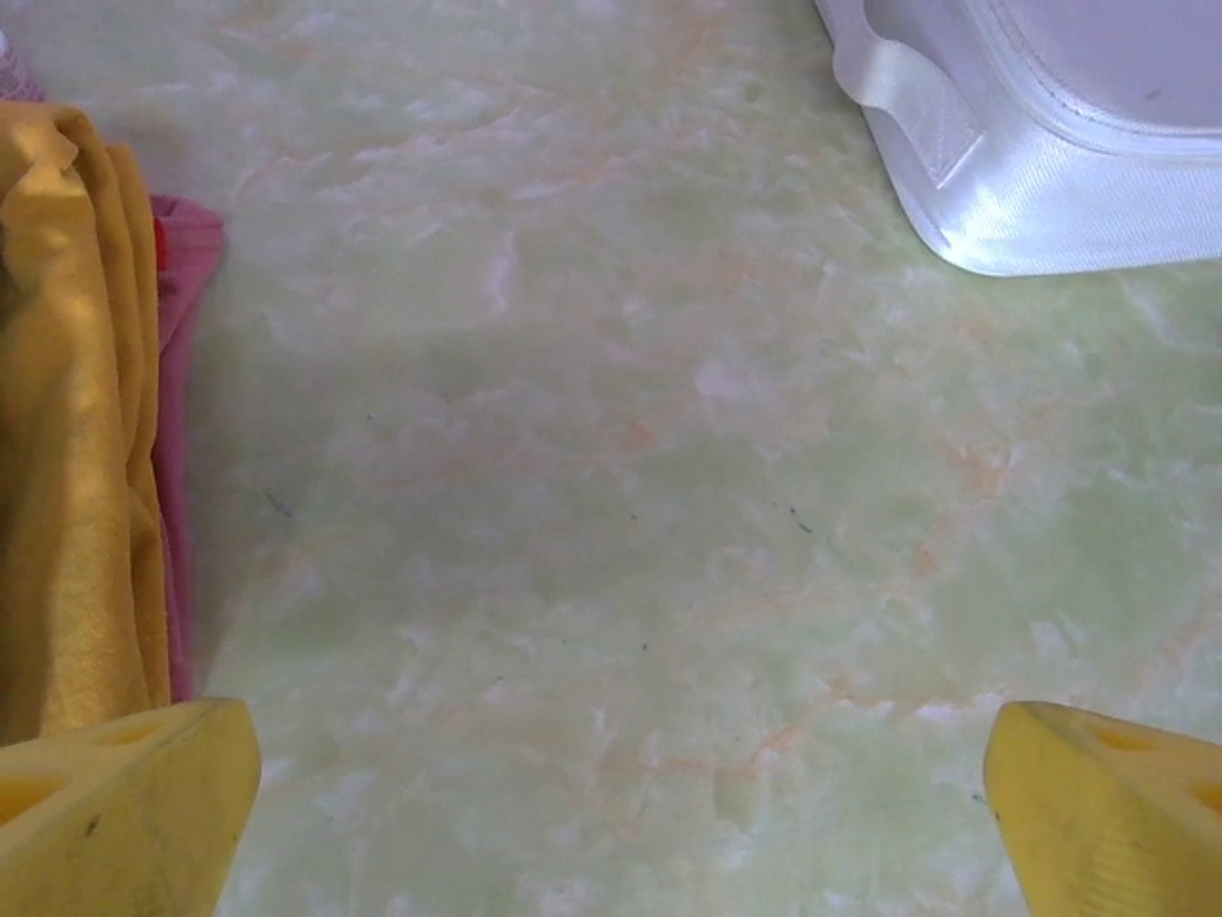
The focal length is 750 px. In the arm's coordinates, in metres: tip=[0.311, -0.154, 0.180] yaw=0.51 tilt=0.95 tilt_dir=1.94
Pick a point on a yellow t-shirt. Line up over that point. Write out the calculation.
Yellow t-shirt: pixel (67, 423)
Spot straight below the gripper: (527, 756)
Offset right in the picture ~ -0.133 m
Offset up in the picture ~ 0.076 m
Picture right, in the arm's axes = (cos(yaw), sin(yaw)) = (cos(0.51), sin(0.51)) = (0.873, 0.488)
Picture up, in the arm's axes = (-sin(yaw), cos(yaw)) = (-0.488, 0.873)
Move = offset right * picture right + offset up * picture up = -0.133 * (0.873, 0.488) + 0.076 * (-0.488, 0.873) = (-0.153, 0.001) m
Goal = tip + move = (0.311, -0.154) + (-0.153, 0.001) = (0.158, -0.153) m
Distance to move = sqrt((-0.153)**2 + 0.001**2) = 0.153 m
Lined up already (within 0.02 m)? 0.153 >= 0.02, so no
